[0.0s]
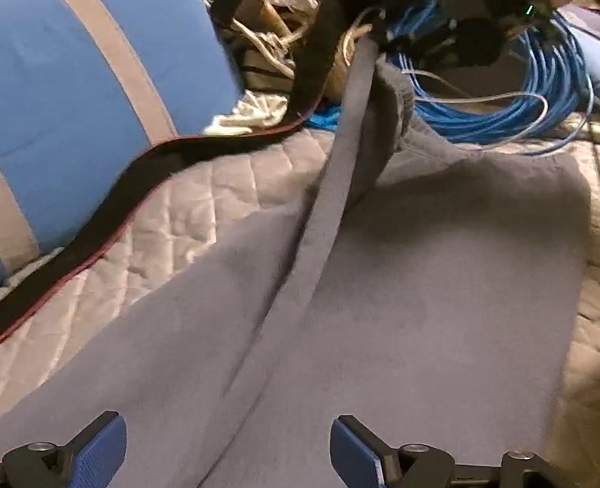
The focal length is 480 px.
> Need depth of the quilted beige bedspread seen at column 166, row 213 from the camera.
roughly 454mm
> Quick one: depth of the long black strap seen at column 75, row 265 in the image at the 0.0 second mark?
roughly 413mm
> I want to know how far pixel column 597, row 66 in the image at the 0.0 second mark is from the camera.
roughly 520mm
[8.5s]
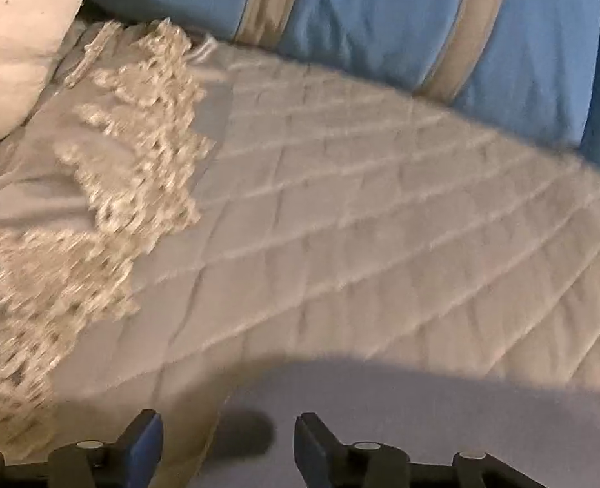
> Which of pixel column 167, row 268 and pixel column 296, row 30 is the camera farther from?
pixel column 296, row 30
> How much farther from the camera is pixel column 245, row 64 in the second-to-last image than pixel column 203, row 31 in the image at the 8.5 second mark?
222mm
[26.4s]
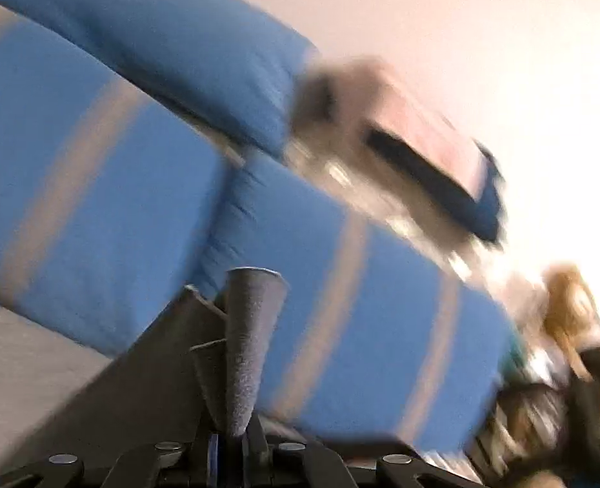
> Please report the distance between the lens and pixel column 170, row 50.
roughly 648mm
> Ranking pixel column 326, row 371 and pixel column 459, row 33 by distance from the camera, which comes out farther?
pixel column 459, row 33
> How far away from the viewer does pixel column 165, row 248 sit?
roughly 579mm
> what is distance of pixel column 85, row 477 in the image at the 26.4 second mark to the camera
roughly 78mm
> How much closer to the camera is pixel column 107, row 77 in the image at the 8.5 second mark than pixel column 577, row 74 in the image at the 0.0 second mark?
143mm
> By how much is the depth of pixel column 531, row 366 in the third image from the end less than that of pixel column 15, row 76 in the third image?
249mm
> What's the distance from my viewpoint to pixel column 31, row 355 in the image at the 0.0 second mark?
roughly 319mm
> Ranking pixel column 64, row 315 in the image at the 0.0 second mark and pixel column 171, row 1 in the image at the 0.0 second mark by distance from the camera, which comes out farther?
pixel column 171, row 1 in the image at the 0.0 second mark
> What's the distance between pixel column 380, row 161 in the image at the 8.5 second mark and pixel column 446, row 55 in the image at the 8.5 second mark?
roughly 172mm
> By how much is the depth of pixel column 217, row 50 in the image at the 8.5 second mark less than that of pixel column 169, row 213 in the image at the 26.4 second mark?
127mm
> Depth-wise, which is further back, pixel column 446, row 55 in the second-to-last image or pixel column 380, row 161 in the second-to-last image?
pixel column 446, row 55 in the second-to-last image
